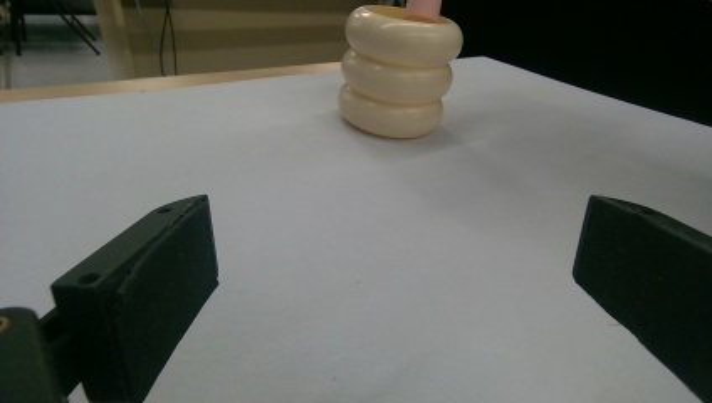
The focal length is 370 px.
### Tell me the distance from the viewpoint to the spot at pixel x=116, y=220. (Unit: centimeters)
Its depth is about 20.5 cm.

### Tell me the distance from the viewpoint to the spot at pixel x=501, y=244. (Unit: centimeters)
Its depth is about 23.0 cm.

### Tell me the distance from the viewpoint to the spot at pixel x=141, y=86. (Unit: centimeters)
Its depth is about 40.9 cm.

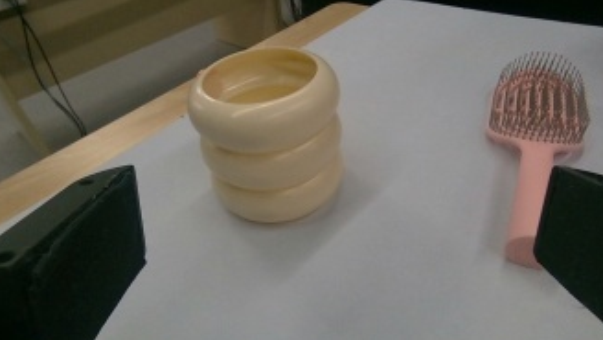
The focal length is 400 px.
### Tell me the distance from the viewpoint to the spot at pixel x=381, y=263. (Unit: centimeters)
Its depth is about 26.2 cm.

### Tell me the distance from the viewpoint to the spot at pixel x=420, y=328. (Unit: centimeters)
Its depth is about 22.6 cm.

### Tell me the distance from the viewpoint to the spot at pixel x=482, y=307. (Unit: centimeters)
Its depth is about 23.1 cm.

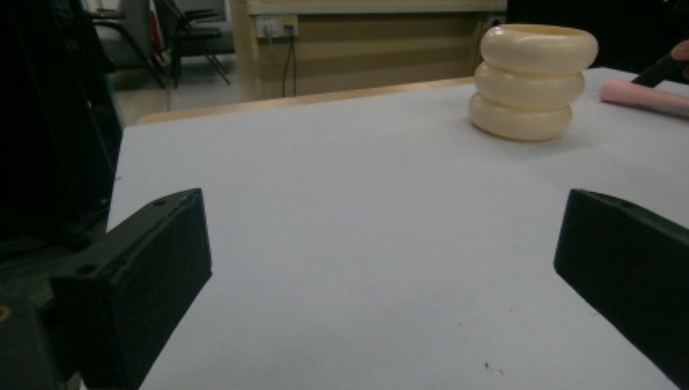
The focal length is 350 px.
### Tell me the distance from the viewpoint to the spot at pixel x=637, y=286. (Unit: centimeters)
Its depth is about 7.5 cm.

### Tell me the distance from the viewpoint to the spot at pixel x=569, y=78. (Unit: centimeters)
Its depth is about 32.4 cm.

### Tell me the distance from the viewpoint to the spot at pixel x=543, y=142. (Unit: centimeters)
Its depth is about 35.9 cm.

